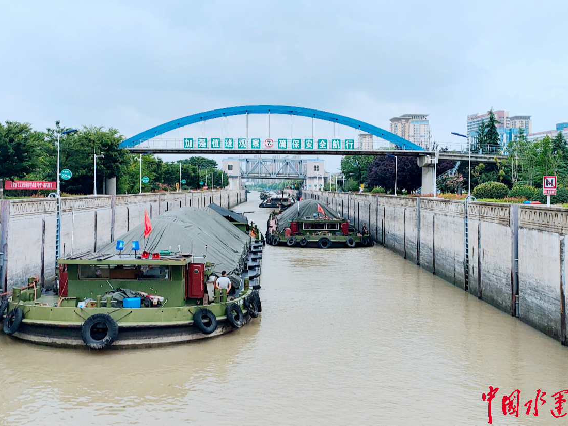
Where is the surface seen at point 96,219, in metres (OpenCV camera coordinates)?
(-9.42, 0.34, 27.98)

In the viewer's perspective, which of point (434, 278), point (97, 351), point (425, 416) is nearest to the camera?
point (425, 416)

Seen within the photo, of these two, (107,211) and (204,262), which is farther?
(107,211)

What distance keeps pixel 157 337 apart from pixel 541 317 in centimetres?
1020

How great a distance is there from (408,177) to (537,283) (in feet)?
158

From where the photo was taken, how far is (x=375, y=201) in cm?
4419

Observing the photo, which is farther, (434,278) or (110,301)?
(434,278)

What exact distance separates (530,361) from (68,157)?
39.7 meters

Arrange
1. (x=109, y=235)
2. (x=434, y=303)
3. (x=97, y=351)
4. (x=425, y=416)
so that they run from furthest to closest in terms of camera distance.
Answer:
(x=109, y=235)
(x=434, y=303)
(x=97, y=351)
(x=425, y=416)

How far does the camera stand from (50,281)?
68.8 feet

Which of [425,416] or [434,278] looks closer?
[425,416]

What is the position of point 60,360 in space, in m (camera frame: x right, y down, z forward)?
(-5.15, 3.40, 12.79)

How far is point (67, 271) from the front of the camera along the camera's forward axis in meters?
14.2

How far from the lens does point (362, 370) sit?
1285 centimetres

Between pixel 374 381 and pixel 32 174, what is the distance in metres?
39.3

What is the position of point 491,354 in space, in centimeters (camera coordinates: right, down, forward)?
(520, 354, 1417)

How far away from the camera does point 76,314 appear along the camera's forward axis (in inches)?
515

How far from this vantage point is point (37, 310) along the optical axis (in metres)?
13.4

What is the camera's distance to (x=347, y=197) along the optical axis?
6160 cm

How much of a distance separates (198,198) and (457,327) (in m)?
57.2

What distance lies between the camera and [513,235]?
17369 mm

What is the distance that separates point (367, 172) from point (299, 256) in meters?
45.3

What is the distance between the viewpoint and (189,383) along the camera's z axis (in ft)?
39.0
